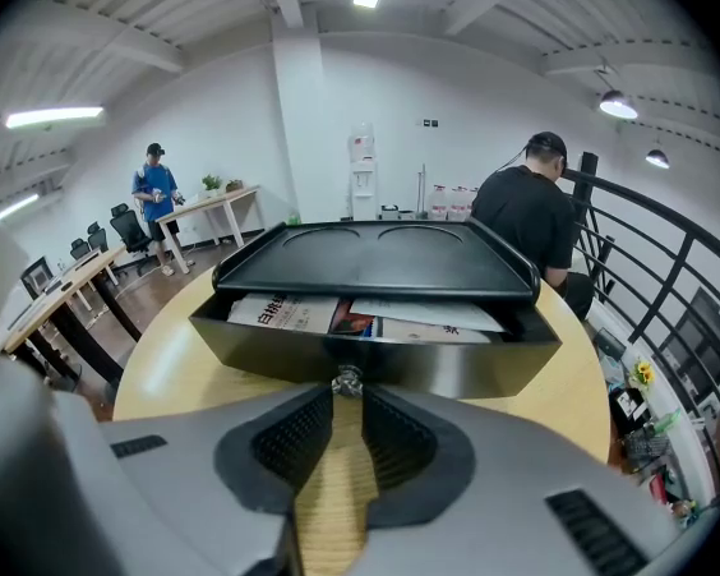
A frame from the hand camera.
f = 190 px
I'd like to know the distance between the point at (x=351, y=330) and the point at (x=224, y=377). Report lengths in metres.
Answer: Approximately 0.131 m
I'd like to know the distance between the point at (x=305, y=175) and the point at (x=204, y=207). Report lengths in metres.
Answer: Approximately 1.288 m
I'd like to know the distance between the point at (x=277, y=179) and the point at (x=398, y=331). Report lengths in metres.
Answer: Approximately 2.943 m
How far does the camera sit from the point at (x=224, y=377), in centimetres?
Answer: Approximately 14.1 cm
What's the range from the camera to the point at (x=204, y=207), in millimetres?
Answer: Approximately 1539 mm
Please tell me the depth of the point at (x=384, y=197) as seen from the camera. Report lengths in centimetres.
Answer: Approximately 260.1 cm
